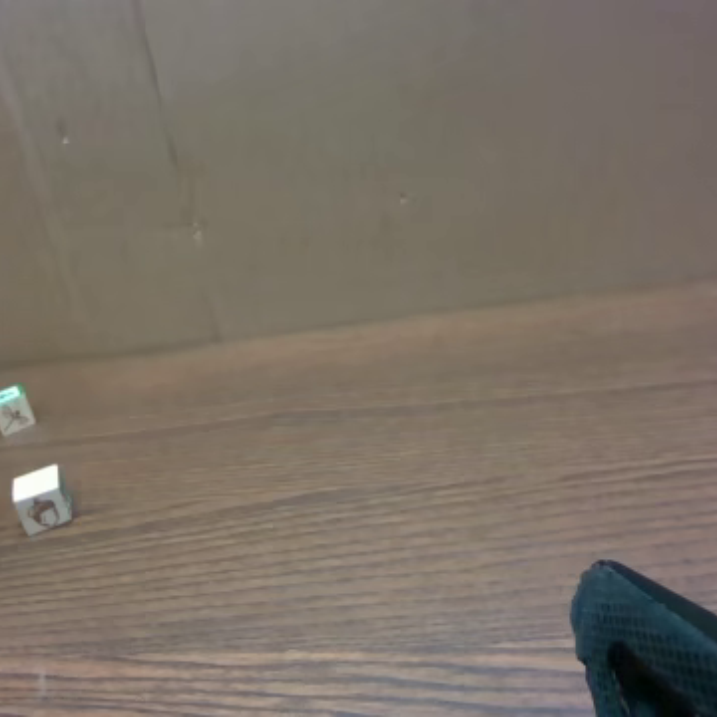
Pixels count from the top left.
Input: Confirm or deny: the cube at 40,494 is wider than 22 millimetres.
Output: Yes.
Input: Let me know the depth of the cube at 40,494.
Output: Looks like 417 millimetres.
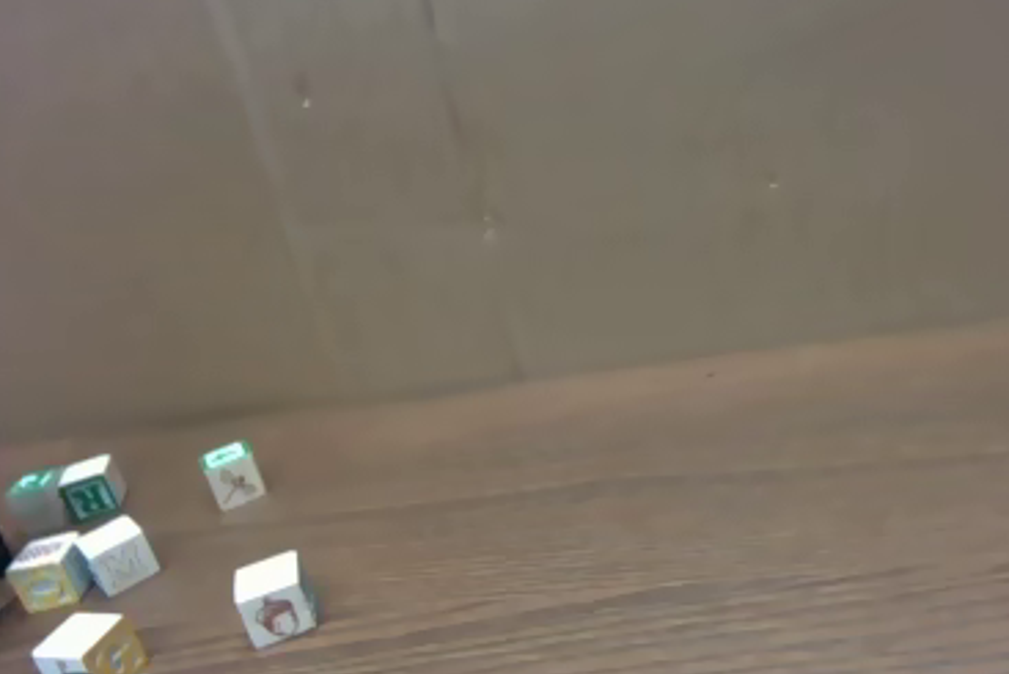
Input: Let me know the depth of the cube at 273,592.
Output: Looks like 417 millimetres.
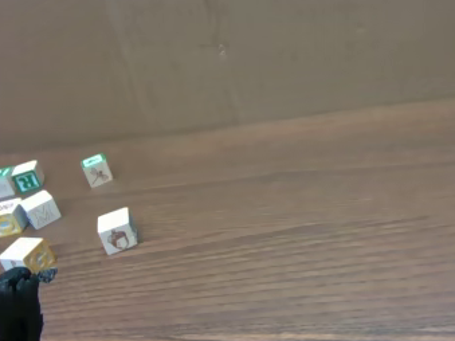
Input: Let me know the depth of the cube at 116,224.
Output: Looks like 419 millimetres.
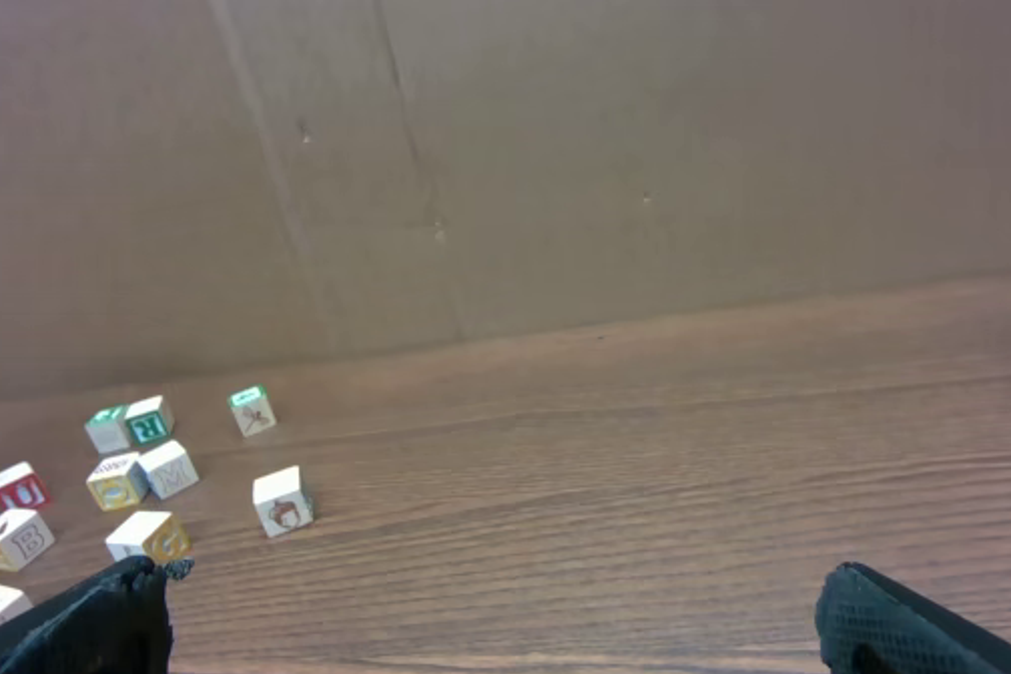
Input: Let me know the depth of the cube at 285,508.
Output: Looks like 421 millimetres.
